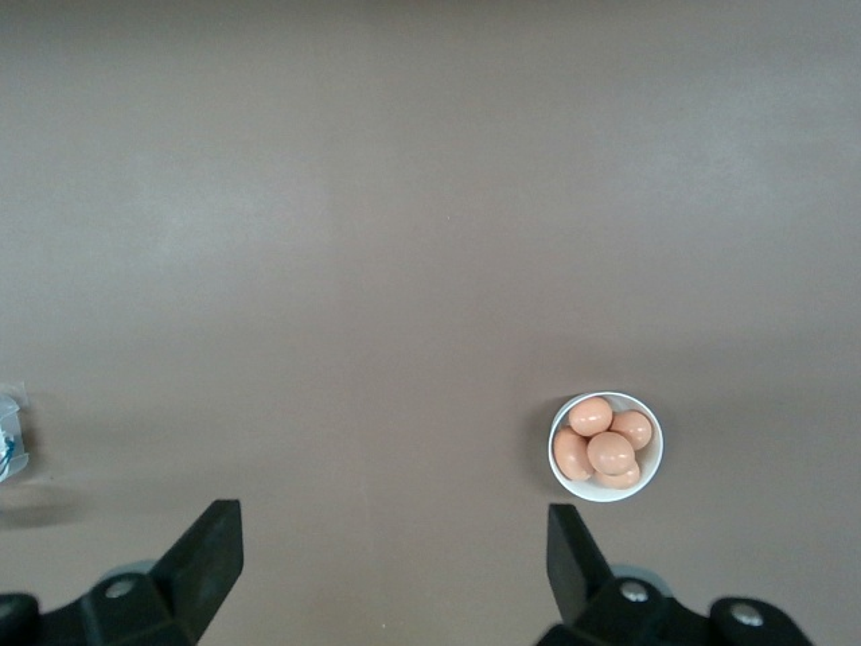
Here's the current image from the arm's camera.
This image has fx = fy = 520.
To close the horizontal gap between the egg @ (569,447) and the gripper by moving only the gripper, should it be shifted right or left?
Right
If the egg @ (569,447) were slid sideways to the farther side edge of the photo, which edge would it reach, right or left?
Left
